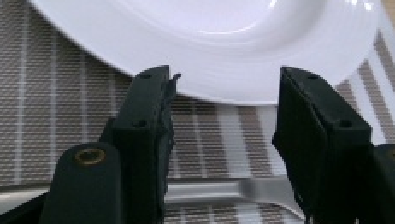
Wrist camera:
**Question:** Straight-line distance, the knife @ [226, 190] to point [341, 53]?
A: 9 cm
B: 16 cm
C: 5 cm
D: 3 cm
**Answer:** A

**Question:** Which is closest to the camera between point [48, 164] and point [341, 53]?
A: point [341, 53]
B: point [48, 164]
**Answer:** B

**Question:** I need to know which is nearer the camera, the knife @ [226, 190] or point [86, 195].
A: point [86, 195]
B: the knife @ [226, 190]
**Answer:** A

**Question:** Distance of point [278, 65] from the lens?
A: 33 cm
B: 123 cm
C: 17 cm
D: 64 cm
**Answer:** C

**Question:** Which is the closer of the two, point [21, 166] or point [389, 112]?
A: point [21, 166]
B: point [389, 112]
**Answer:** A

